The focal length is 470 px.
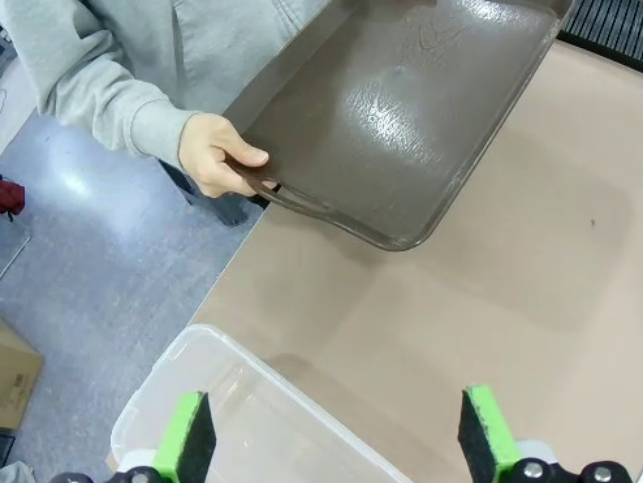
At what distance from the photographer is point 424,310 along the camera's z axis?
0.547 m

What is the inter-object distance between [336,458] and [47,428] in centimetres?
166.2

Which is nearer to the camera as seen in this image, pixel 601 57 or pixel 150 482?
pixel 150 482

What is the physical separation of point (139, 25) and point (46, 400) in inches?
67.82

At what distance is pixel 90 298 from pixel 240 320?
1455mm

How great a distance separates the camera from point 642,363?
1.451 ft

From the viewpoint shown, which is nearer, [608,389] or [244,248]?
[608,389]

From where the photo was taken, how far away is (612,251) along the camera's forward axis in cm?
50.3

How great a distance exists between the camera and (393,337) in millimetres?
544

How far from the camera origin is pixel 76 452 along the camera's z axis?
4.980ft

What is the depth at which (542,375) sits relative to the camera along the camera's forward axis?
1.561 feet

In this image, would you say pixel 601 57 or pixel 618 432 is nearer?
pixel 618 432

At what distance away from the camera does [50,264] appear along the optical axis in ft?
6.399

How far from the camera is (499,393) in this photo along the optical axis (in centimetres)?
48.3

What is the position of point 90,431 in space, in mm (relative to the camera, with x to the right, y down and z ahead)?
(-880, 710, 1538)

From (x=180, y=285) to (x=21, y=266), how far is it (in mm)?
1044

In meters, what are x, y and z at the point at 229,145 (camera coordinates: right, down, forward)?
(-0.092, -0.097, 0.461)

